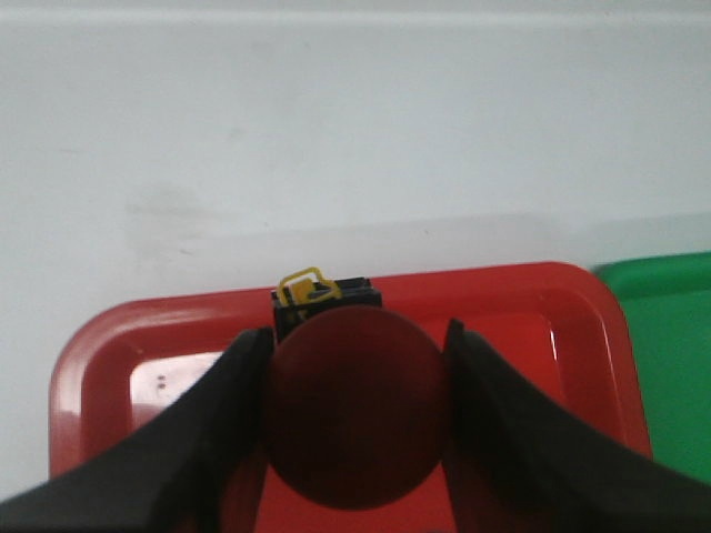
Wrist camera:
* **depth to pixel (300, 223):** 28.3 centimetres
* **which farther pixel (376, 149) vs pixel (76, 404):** Pixel (376, 149)
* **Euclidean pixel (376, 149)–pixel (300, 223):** 6.0 centimetres
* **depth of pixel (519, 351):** 29.0 centimetres
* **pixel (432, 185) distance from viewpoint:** 30.0 centimetres
